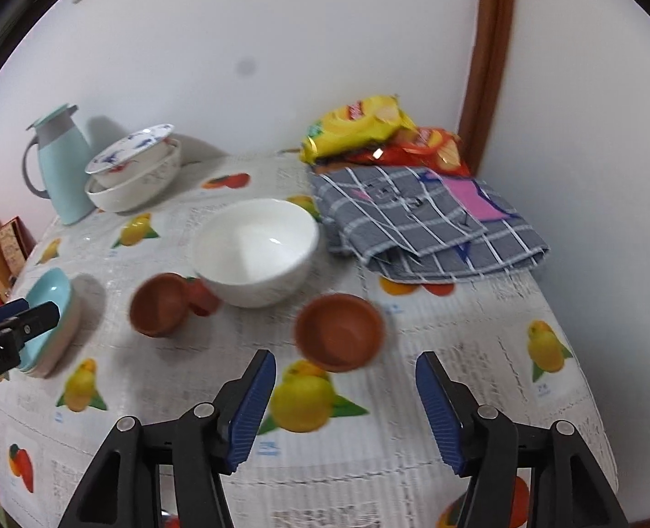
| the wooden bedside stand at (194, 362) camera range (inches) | Not in the image |
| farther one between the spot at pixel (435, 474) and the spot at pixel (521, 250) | spot at pixel (521, 250) |
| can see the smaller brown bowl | Y |
